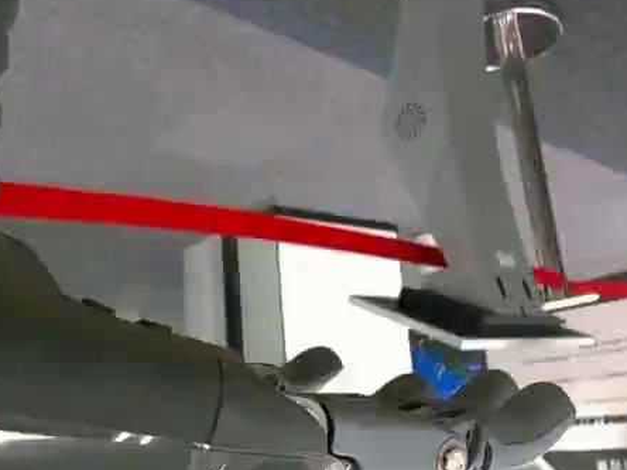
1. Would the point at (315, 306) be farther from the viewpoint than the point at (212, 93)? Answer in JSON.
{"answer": true}
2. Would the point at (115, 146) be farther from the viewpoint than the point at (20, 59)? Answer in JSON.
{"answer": true}
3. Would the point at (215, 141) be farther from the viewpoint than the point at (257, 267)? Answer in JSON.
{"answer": false}
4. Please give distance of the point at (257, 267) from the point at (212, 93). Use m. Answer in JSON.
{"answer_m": 1.45}
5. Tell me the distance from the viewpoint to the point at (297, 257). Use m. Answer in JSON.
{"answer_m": 3.42}
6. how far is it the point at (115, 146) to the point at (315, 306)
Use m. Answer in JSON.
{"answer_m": 1.36}
